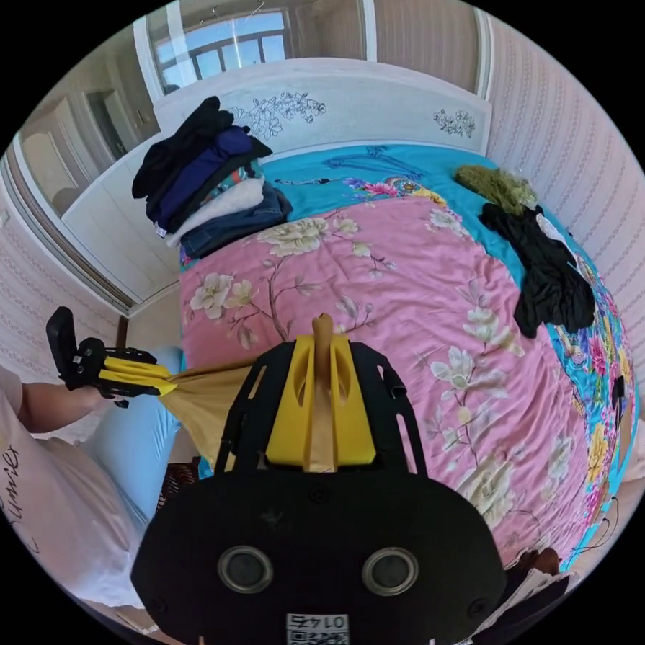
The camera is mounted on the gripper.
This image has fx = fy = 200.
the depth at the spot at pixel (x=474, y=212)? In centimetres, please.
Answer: 52.1 cm
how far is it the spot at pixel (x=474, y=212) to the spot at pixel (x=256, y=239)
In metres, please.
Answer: 0.703 m
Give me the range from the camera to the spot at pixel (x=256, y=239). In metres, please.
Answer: 0.474 m
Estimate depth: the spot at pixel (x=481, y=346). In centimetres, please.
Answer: 32.1 cm
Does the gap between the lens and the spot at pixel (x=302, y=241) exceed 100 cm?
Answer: No
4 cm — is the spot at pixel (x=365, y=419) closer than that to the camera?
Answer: No
